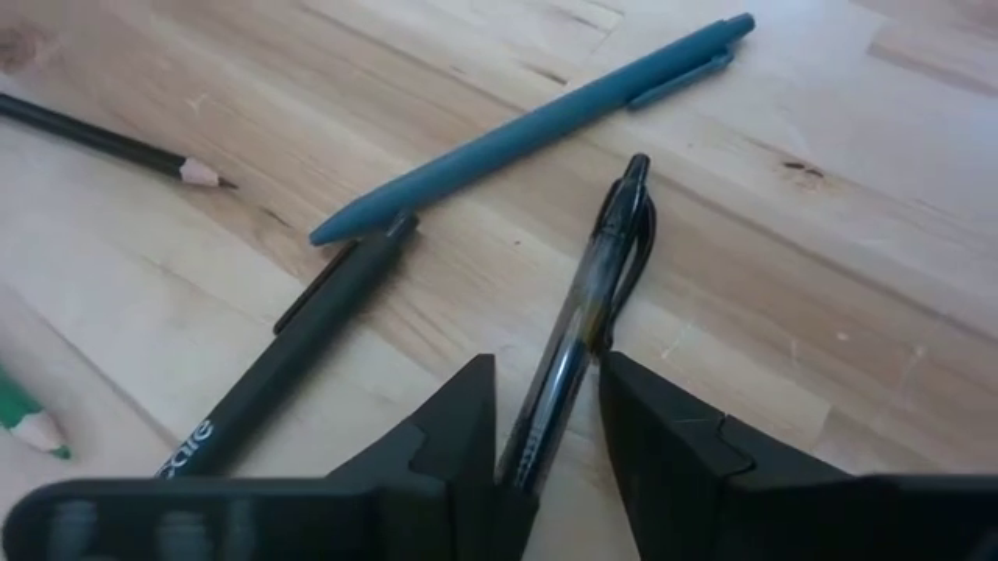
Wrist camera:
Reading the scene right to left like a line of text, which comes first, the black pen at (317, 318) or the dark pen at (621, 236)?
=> The dark pen
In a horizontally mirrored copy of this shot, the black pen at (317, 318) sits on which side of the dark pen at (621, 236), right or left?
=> Right
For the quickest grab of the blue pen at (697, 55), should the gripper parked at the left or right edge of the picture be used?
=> Right
